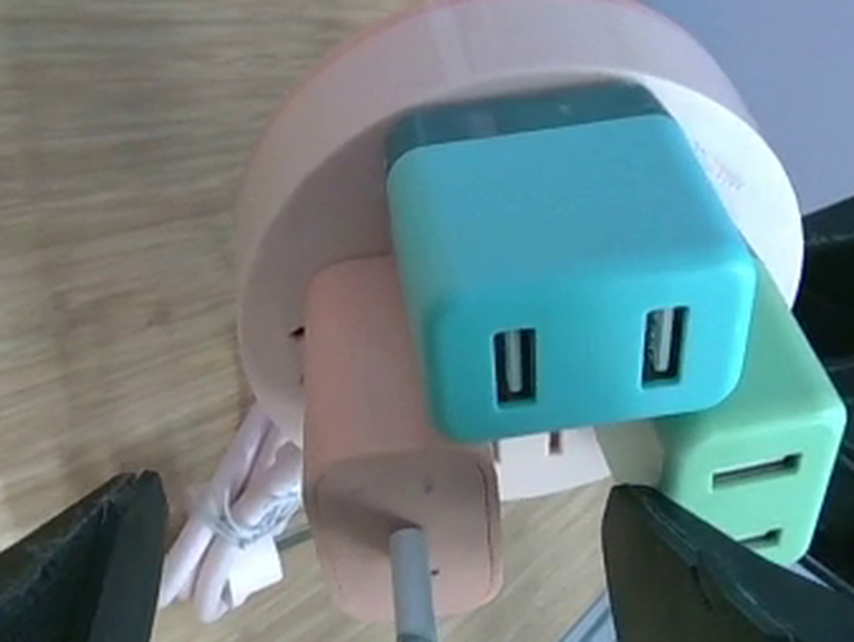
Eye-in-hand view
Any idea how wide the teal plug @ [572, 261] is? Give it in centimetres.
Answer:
That'd be about 4.0 cm.
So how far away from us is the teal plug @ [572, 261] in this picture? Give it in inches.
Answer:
About 4.6 in from the camera.
